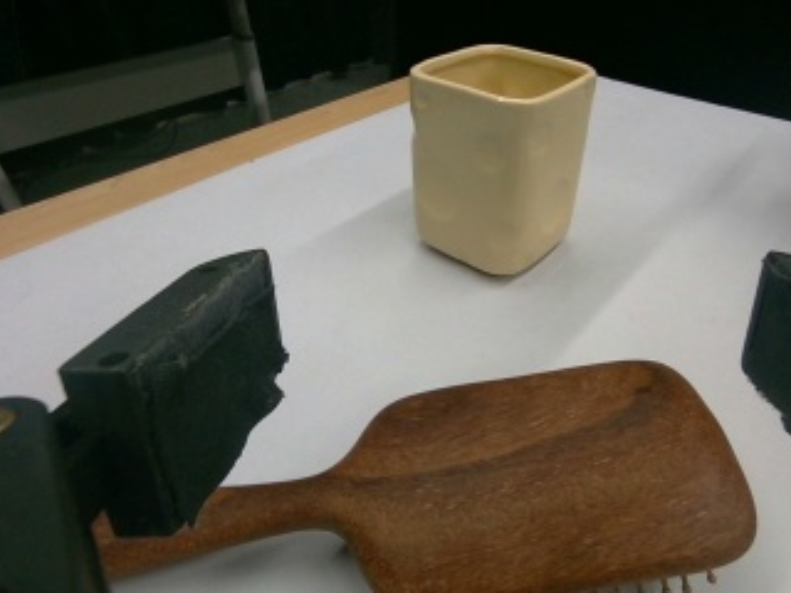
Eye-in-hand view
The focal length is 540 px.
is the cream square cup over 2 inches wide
yes
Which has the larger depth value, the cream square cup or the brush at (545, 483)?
cream square cup
